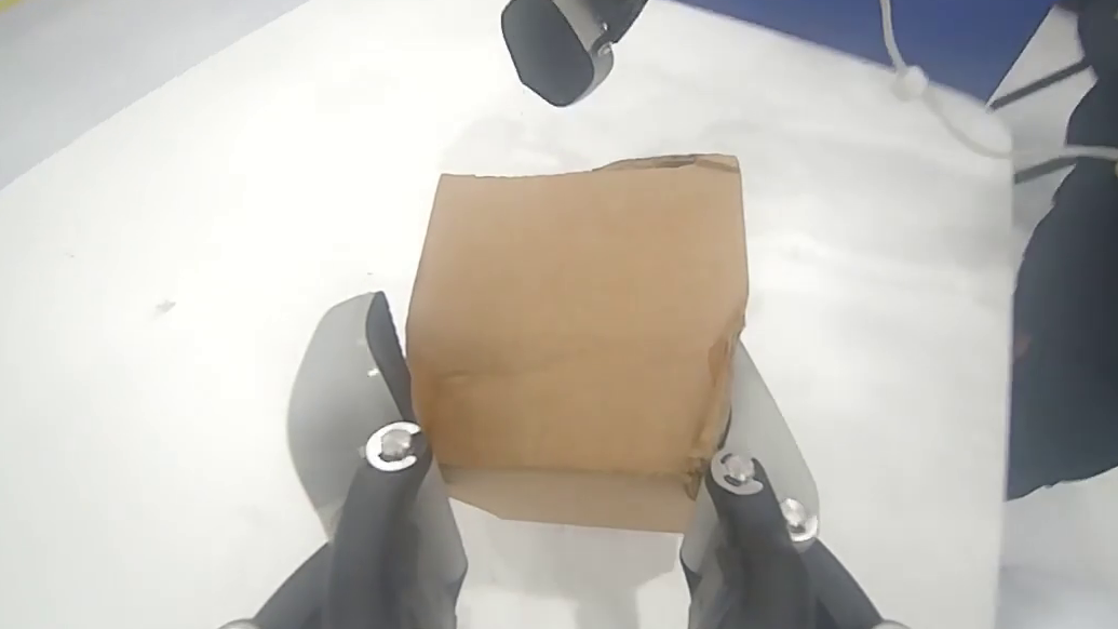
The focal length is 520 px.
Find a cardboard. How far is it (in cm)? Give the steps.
Position in the image: (575, 324)
Edge pixels: (408, 325), (734, 346)
Size in the image = √((734 − 408)² + (346 − 325)²) = 327 px
Actual size ≈ 6.9 cm
Depth = focal length × actual size ÷ size in the image = 520 × 6.9 ÷ 327 = 11.0 cm
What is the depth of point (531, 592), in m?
0.203
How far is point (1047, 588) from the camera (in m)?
0.542
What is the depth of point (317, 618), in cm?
7.1
